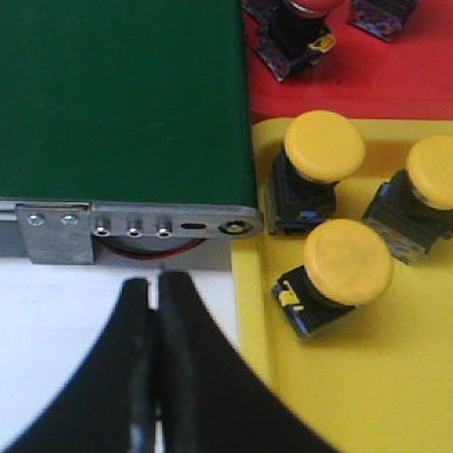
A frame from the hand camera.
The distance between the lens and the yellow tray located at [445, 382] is 0.330 metres.
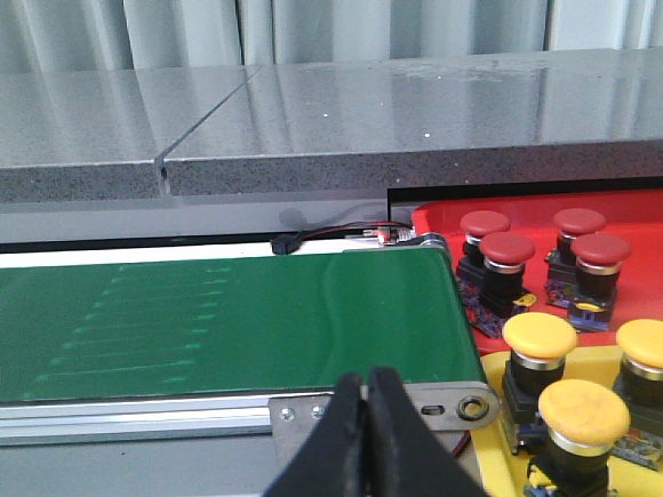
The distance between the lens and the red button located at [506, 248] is 0.394 metres.
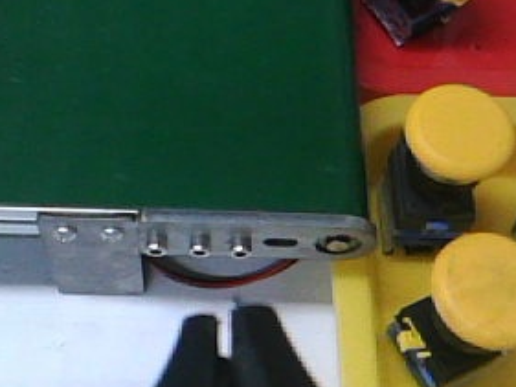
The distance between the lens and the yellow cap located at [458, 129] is 0.311 metres.
